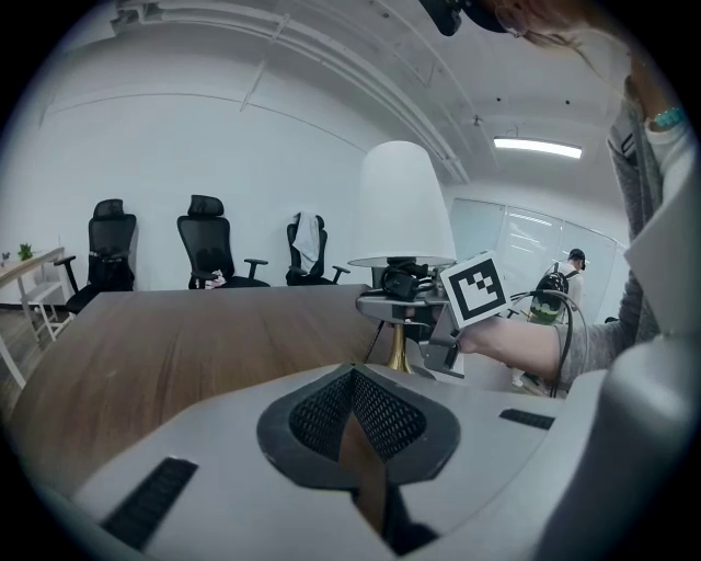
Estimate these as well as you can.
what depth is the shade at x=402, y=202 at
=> 0.6 ft
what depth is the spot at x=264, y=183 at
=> 4.5 ft
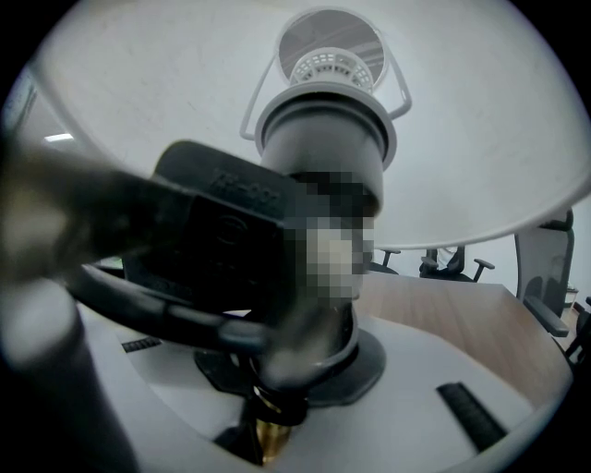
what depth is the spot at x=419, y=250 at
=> 3.7 ft
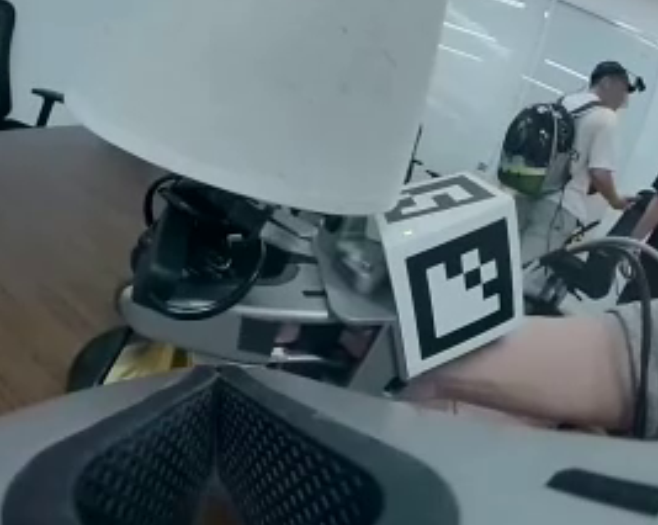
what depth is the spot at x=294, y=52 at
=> 0.3 ft
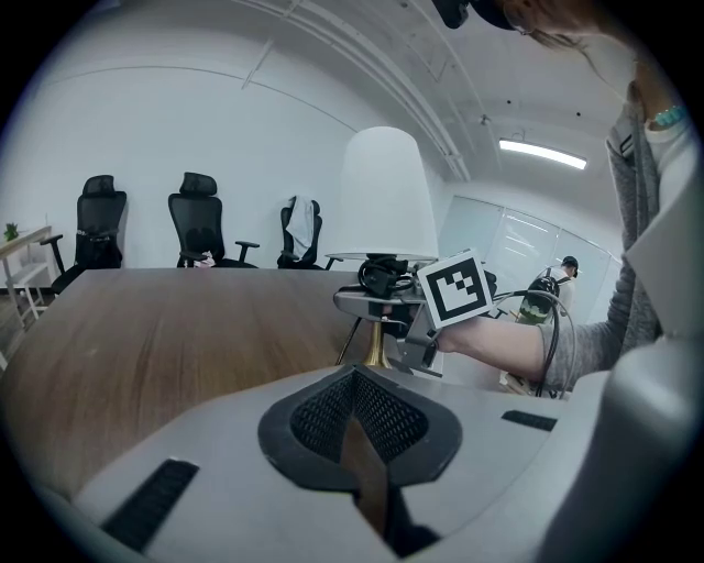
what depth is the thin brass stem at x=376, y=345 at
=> 0.8 ft
